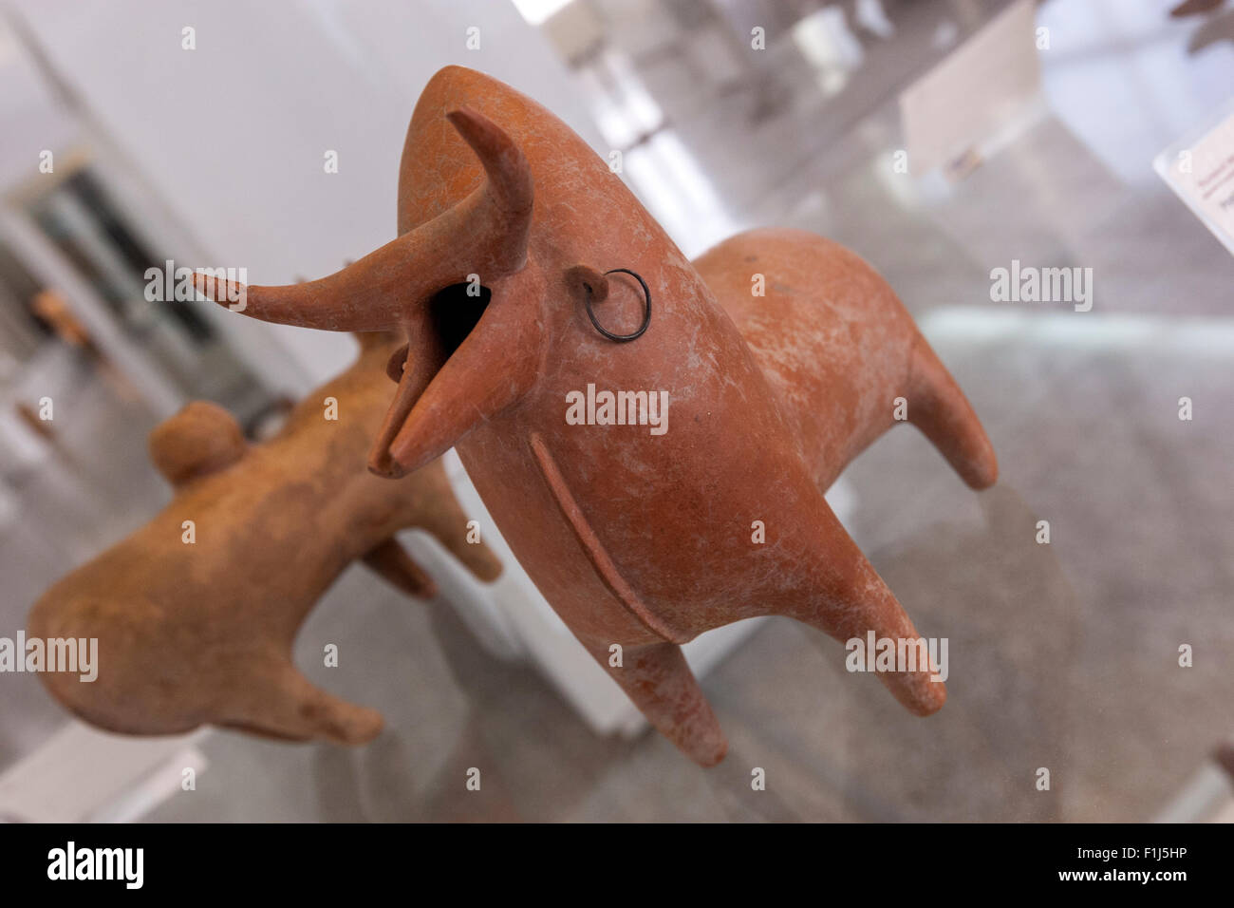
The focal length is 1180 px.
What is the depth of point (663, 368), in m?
0.330
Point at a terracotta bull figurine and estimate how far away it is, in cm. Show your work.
Location: (629, 339)
Edges: (401, 202), (944, 690)
Size in pixels = √((944 - 401)² + (690 - 202)²) = 730 px
True size ≈ 21.0 cm
Distance = focal length × true size / size in pixels = 1180 × 21.0 / 730 = 33.9 cm
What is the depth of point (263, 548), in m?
0.473
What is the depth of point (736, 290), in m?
0.421
